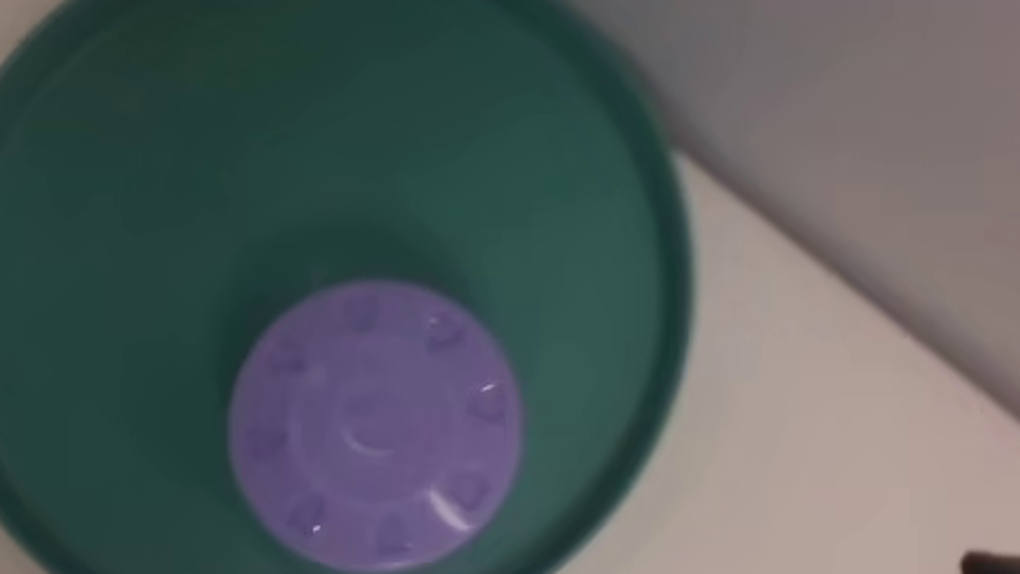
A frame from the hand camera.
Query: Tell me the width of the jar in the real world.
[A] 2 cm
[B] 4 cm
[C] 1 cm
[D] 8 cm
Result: D
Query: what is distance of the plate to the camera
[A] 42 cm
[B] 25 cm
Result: A
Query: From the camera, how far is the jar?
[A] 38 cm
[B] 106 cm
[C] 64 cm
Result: A
